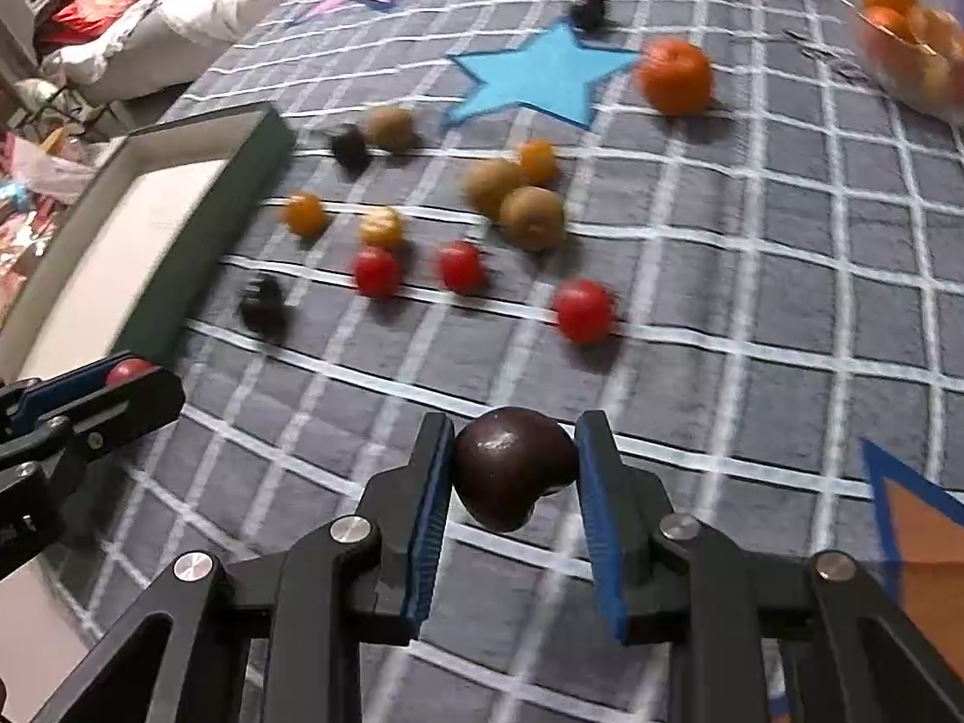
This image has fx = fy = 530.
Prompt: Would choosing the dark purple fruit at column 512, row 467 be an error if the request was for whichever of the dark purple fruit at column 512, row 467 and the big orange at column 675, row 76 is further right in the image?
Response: Yes.

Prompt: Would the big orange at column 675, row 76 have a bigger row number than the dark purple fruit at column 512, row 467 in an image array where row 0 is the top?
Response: No.

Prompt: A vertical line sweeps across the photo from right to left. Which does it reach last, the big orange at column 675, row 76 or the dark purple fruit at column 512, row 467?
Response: The dark purple fruit.

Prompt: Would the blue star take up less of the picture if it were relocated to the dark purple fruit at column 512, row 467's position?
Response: No.

